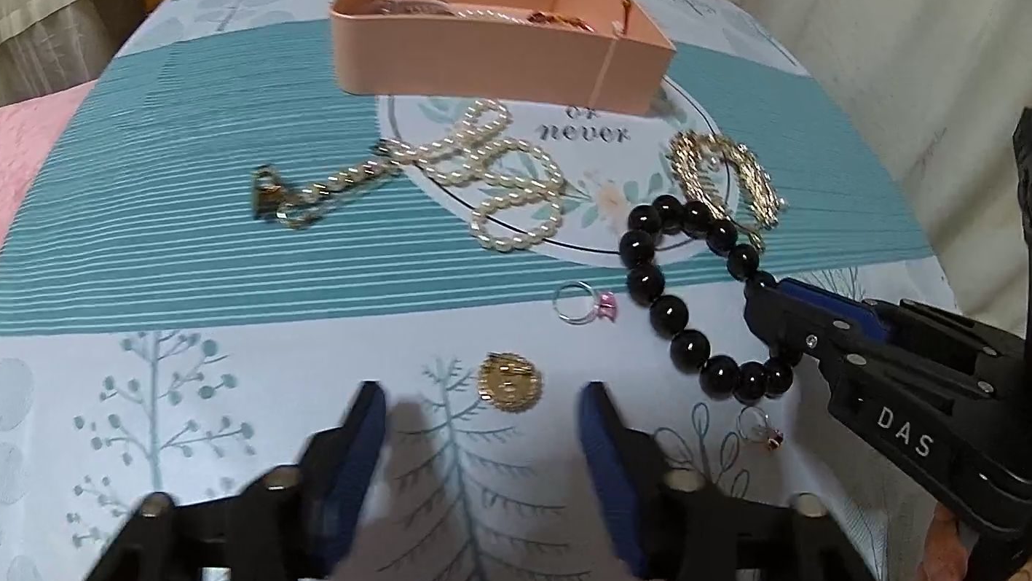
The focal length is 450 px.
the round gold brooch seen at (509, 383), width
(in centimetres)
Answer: That'd be about 2 cm.
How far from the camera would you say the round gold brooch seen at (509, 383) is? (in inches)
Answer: It's roughly 5 in from the lens.
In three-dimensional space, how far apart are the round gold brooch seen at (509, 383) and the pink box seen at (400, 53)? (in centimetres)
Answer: Looks like 16 cm.
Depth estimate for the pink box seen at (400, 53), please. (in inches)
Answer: It's 8 in away.
